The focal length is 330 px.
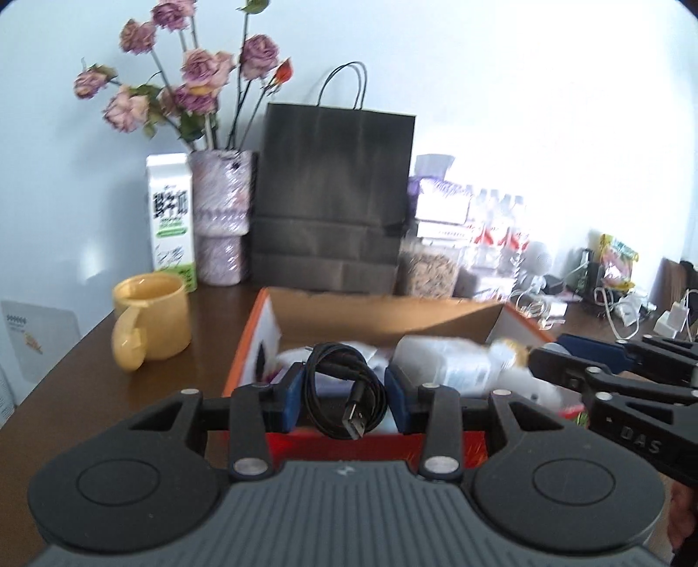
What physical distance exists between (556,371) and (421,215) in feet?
1.305

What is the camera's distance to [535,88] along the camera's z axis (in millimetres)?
557

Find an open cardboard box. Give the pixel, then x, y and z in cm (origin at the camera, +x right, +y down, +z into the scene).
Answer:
[384, 312], at (4.7, 2.7, 40.4)

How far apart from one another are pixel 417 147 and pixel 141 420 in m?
0.652

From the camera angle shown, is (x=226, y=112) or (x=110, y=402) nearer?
(x=110, y=402)

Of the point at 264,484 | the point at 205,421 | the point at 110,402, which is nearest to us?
the point at 264,484

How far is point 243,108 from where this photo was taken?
1.737ft

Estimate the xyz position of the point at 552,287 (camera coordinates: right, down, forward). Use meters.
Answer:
(0.495, -0.008, 0.674)

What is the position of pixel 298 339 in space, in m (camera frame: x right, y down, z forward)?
(-0.061, 0.061, 0.404)

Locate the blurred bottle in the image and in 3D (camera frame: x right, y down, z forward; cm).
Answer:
[441, 362], at (7.5, 5.6, 24.7)

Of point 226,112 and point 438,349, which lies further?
point 226,112

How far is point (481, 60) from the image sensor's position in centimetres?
53.3

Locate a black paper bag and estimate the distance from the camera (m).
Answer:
(331,196), 0.529 m

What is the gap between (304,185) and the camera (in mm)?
520

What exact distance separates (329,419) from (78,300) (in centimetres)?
88.9

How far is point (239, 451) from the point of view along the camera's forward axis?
0.207ft

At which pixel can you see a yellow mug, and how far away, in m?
(152, 322), 0.309 m

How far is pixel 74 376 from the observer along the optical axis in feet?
0.869

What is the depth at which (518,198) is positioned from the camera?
2.065 ft

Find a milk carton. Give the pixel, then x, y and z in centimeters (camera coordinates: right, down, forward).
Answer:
[172, 217], at (-27.7, -11.7, 45.9)

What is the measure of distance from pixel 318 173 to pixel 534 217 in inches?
20.43

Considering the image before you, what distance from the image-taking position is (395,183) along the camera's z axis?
0.518 meters

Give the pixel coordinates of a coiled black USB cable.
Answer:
(356, 418)
